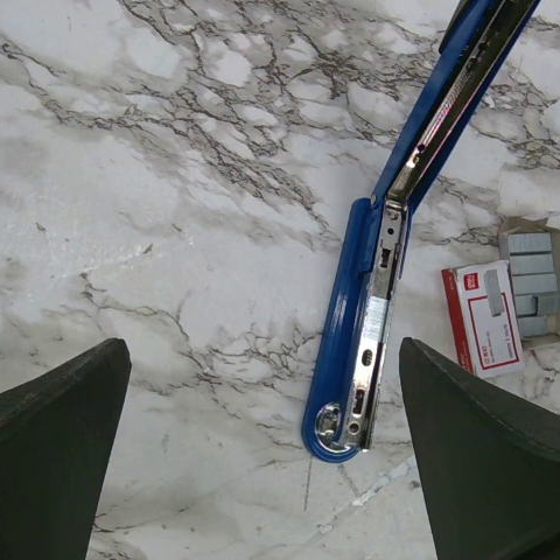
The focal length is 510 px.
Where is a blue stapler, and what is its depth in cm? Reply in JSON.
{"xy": [487, 26], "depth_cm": 22.5}
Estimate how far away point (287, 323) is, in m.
0.29
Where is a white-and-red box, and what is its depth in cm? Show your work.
Pixel: (483, 317)
Endpoints: (452, 326), (515, 315)
Size in pixels = √((515 - 452)² + (326 - 315)²) = 64 px
Actual size ≈ 4.0 cm
Depth = focal length · actual size / size in pixels = 510 · 4.0 / 64 = 31.9 cm
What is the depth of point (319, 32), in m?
0.31
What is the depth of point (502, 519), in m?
0.08
